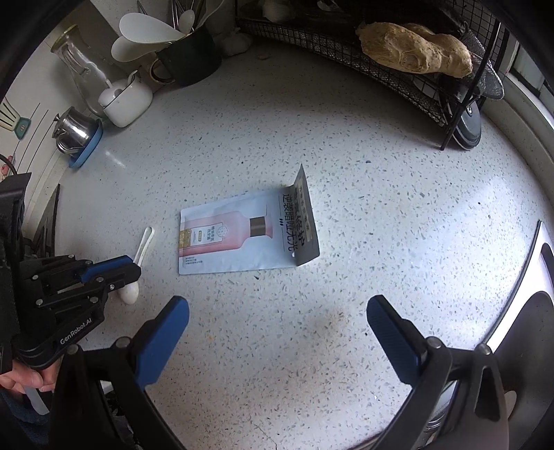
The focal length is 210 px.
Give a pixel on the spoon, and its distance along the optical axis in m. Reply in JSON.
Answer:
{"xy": [143, 247], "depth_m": 0.173}

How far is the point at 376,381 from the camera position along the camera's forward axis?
10.6cm

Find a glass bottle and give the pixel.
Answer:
[80,65]

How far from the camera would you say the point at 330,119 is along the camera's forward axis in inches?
6.72

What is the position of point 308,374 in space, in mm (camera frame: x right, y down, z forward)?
(20, 93, 118)

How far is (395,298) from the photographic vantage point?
0.121 meters

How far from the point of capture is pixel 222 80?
0.756ft

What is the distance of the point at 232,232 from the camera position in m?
0.156

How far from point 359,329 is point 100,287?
189mm

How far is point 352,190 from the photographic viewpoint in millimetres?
148

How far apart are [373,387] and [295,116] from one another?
236 millimetres

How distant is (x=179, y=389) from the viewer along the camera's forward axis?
0.424 ft

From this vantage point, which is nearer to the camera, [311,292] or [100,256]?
[311,292]

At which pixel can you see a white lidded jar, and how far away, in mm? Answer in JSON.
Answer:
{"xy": [126, 98], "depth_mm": 213}

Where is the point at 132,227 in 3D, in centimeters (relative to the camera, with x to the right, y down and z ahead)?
(-15.8, -0.8, 18.7)

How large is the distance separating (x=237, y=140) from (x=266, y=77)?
114 mm

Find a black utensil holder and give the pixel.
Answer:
[188, 58]

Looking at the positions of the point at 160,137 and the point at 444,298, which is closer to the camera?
the point at 444,298

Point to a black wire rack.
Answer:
(382,81)

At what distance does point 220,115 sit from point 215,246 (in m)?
0.153

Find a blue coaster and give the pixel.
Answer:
[88, 152]

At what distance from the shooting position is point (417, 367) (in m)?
0.053
